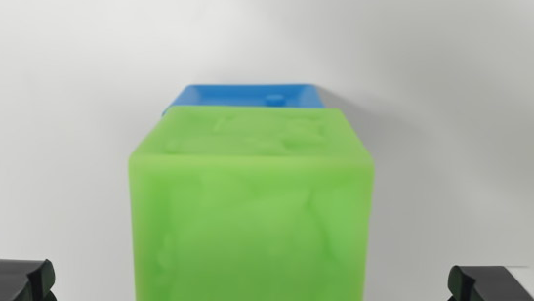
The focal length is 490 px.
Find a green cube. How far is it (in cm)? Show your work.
Location: (250, 197)
Edge pixels: (134, 235), (366, 239)
Size in the image = √((366 - 134)² + (239 - 235)²) = 232 px
Real size ≈ 5.3 cm
Distance = focal length · real size / size in the image = 490 · 5.3 / 232 = 11.2 cm
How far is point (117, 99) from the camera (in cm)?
20.8
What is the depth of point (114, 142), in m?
0.213
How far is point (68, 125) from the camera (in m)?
0.211
